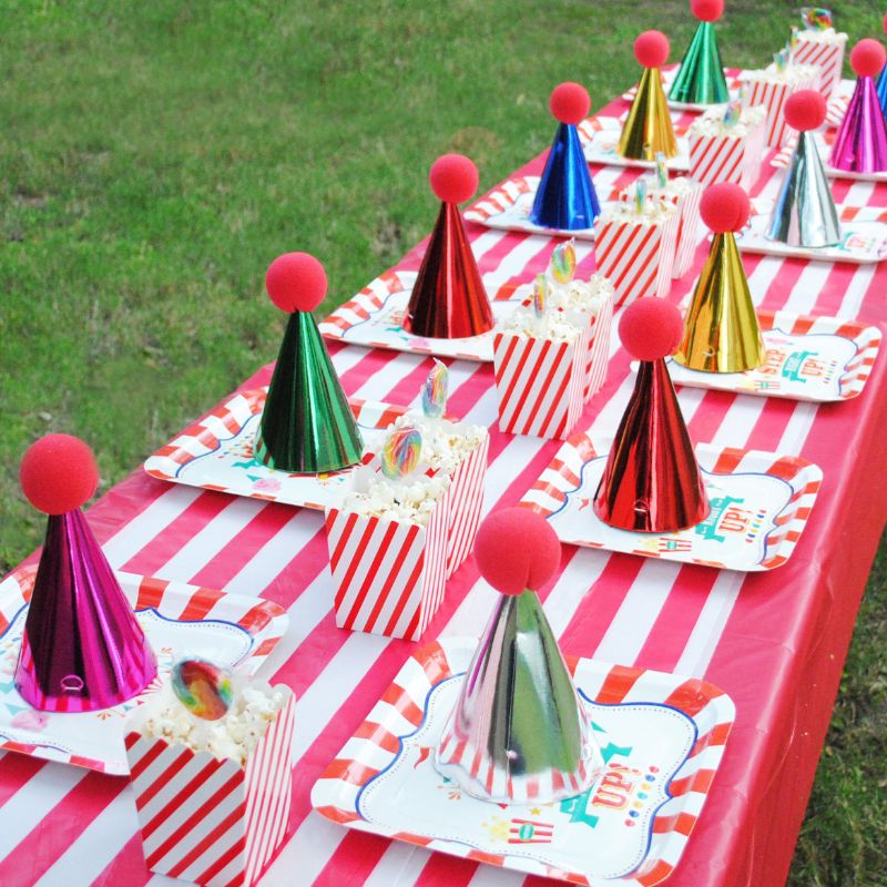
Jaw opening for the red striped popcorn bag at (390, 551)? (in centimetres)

8.2

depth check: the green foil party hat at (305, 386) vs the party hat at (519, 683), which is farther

green foil party hat

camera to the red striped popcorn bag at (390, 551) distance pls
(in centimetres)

135.8

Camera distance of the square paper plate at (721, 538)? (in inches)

58.3

